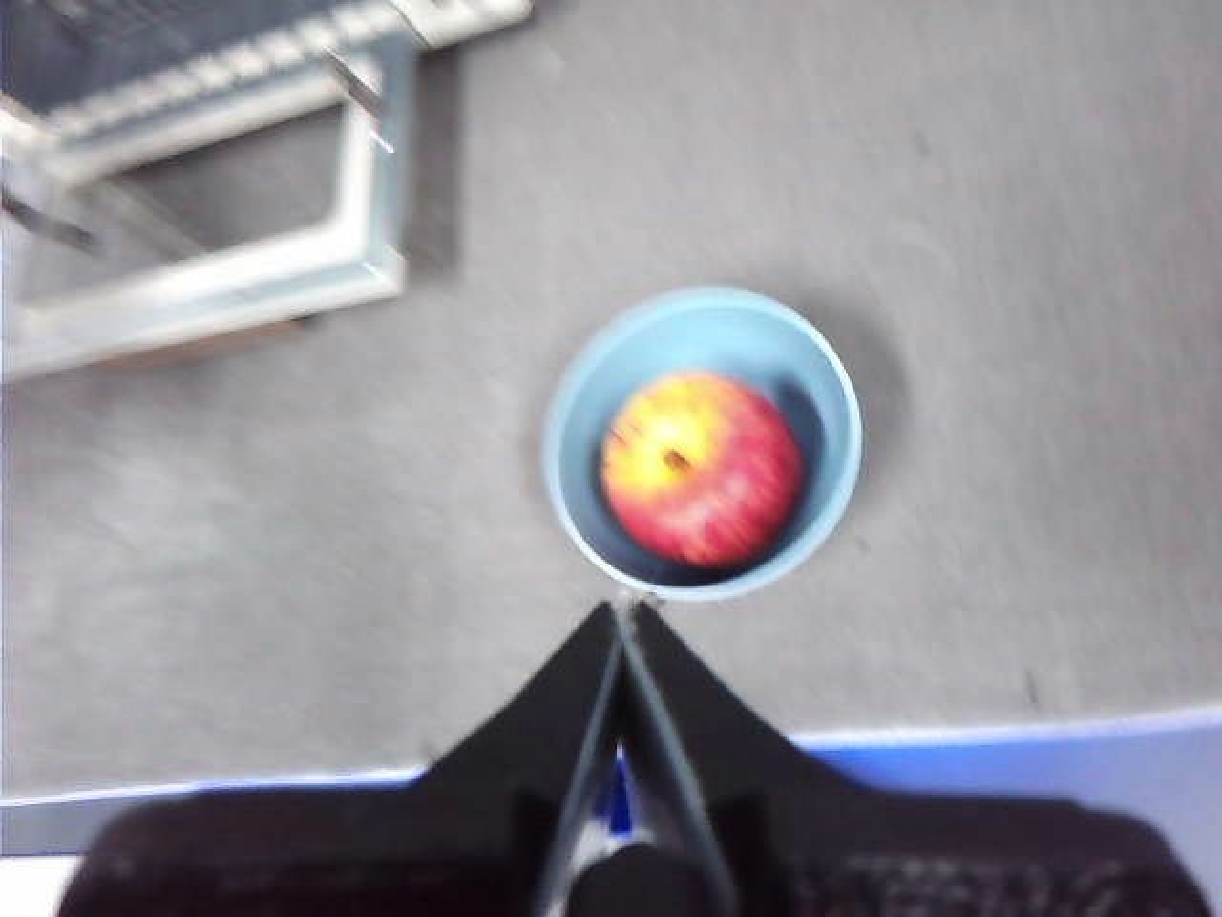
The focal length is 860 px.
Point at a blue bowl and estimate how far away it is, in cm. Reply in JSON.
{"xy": [739, 335], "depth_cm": 35.1}
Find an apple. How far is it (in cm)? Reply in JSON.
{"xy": [701, 459], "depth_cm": 31.1}
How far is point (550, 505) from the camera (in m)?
0.397
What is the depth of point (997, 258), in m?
0.364
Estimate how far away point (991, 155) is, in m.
0.377
